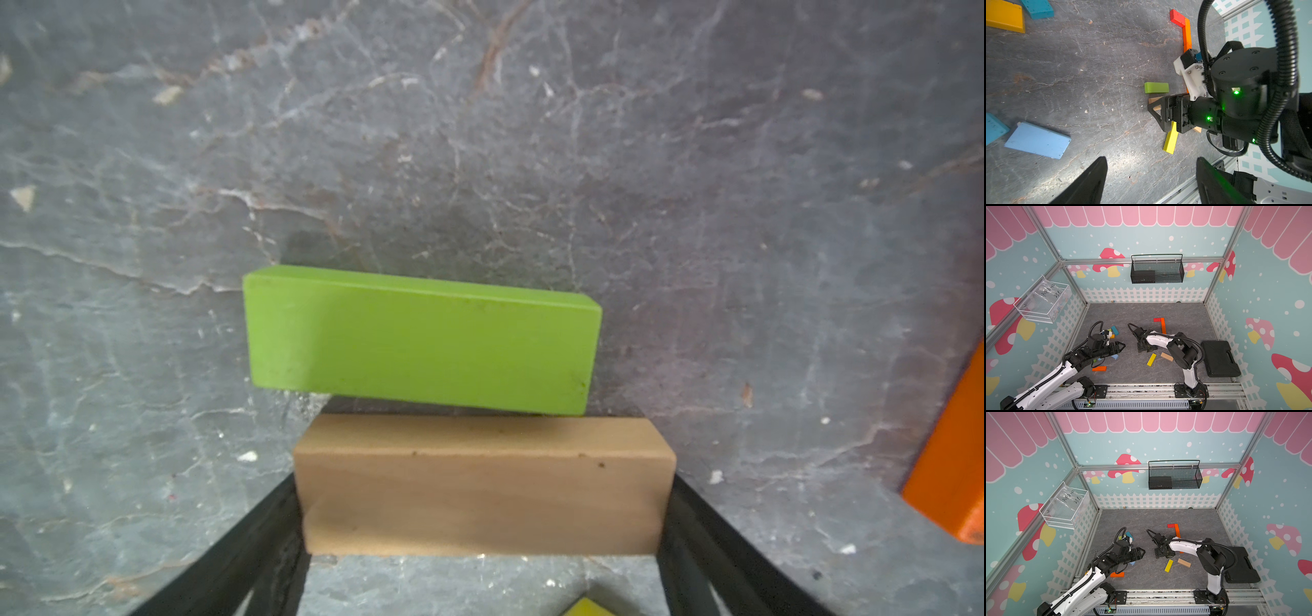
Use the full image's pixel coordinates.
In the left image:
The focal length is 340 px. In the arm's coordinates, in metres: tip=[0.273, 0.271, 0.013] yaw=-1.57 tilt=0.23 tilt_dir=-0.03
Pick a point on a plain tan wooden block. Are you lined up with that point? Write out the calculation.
Plain tan wooden block: pixel (482, 484)
Spot straight below the gripper: (485, 494)
Error right in the picture ≈ -0.001 m
Error up in the picture ≈ 0.010 m
Picture right, in the arm's axes = (cos(yaw), sin(yaw)) = (cos(-1.57), sin(-1.57)) = (0.001, -1.000)
Picture up, in the arm's axes = (-sin(yaw), cos(yaw)) = (1.000, 0.001)
Move = error right × picture right + error up × picture up = -0.001 × (0.001, -1.000) + 0.010 × (1.000, 0.001) = (0.010, 0.001) m
Target = tip + move = (0.273, 0.271) + (0.010, 0.001) = (0.283, 0.272) m
Distance to move = √(0.010² + 0.001²) = 0.010 m
Lined up (within 0.02 m)? 0.010 < 0.02, so yes
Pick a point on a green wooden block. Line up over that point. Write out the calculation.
Green wooden block: pixel (420, 342)
Spot straight below the gripper: (485, 494)
Error right in the picture ≈ -0.015 m
Error up in the picture ≈ 0.045 m
Picture right, in the arm's axes = (cos(yaw), sin(yaw)) = (cos(-1.57), sin(-1.57)) = (0.001, -1.000)
Picture up, in the arm's axes = (-sin(yaw), cos(yaw)) = (1.000, 0.001)
Move = error right × picture right + error up × picture up = -0.015 × (0.001, -1.000) + 0.045 × (1.000, 0.001) = (0.045, 0.015) m
Target = tip + move = (0.273, 0.271) + (0.045, 0.015) = (0.318, 0.286) m
Distance to move = √(0.045² + 0.015²) = 0.047 m
Lined up before moving (within 0.02 m)? 0.047 ≥ 0.02, so no
